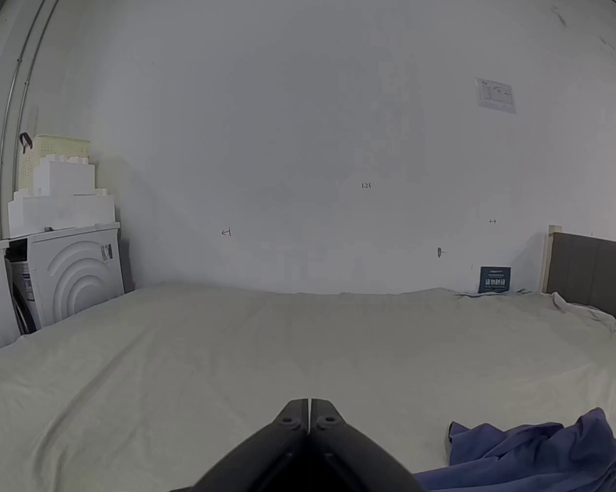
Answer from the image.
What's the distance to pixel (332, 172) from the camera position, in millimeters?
That's 1175 mm.
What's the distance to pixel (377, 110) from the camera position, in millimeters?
That's 1121 mm.
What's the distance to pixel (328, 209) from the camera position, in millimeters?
That's 1193 mm.
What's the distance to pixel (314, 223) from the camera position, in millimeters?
That's 1205 mm.
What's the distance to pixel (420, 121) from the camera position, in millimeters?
That's 1102 mm.
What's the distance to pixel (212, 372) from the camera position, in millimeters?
That's 510 mm.
